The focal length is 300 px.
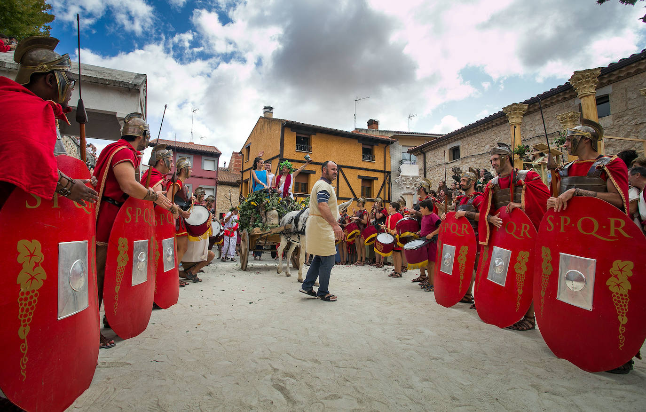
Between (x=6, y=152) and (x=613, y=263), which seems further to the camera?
(x=613, y=263)

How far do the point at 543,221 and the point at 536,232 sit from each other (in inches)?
14.7

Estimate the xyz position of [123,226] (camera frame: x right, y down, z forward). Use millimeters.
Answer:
(-1570, 161, 2330)

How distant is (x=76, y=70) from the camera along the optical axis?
26.2ft

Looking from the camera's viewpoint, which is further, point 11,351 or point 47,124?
point 47,124

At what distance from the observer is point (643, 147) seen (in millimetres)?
9352

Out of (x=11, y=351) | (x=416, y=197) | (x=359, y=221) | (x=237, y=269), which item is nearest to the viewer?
(x=11, y=351)

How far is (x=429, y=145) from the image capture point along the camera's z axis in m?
19.6

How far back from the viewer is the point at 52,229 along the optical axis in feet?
4.81

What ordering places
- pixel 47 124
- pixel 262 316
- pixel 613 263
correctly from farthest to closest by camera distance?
pixel 262 316, pixel 613 263, pixel 47 124

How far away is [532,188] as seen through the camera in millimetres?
3301

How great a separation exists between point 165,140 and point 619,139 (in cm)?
2993

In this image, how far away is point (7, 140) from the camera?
135 centimetres

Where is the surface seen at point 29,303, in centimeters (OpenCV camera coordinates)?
(-132, 44, 133)

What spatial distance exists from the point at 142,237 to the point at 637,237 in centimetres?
367

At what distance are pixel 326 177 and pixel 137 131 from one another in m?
2.42

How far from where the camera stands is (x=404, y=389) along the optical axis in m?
1.97

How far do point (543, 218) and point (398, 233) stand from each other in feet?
15.7

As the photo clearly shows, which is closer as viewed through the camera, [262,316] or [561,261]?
[561,261]

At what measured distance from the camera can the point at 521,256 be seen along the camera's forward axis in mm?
2914

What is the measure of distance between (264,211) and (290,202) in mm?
826

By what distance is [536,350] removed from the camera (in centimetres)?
266

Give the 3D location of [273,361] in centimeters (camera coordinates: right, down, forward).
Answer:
(-39, 123, 234)
